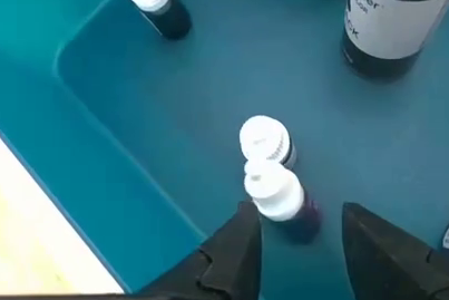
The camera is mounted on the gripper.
By how much should the gripper move forward to bring its tips level with the teal tray at [110, 74] (inches)?
Answer: 3.7
Where does the teal tray at [110, 74] sit laterally compared with the fingertips (inches)?
Answer: left: 3.6
